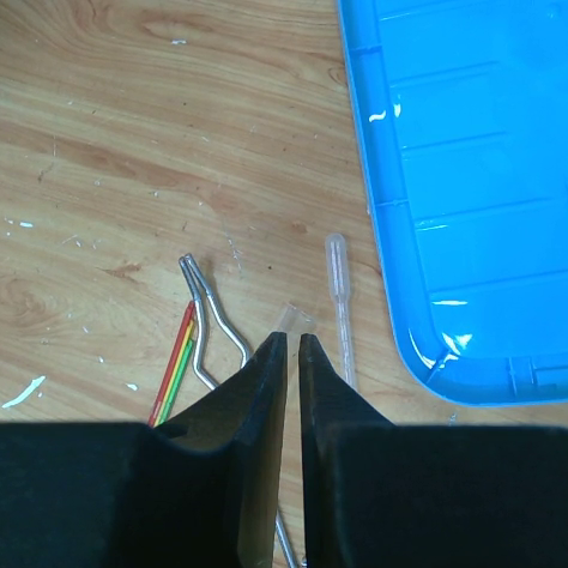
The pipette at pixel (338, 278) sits 13 cm from the gripper's fingertips.
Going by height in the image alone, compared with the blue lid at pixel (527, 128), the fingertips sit lower.
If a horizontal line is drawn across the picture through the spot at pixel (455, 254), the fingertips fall below it.
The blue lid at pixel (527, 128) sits 20 cm from the gripper's fingertips.
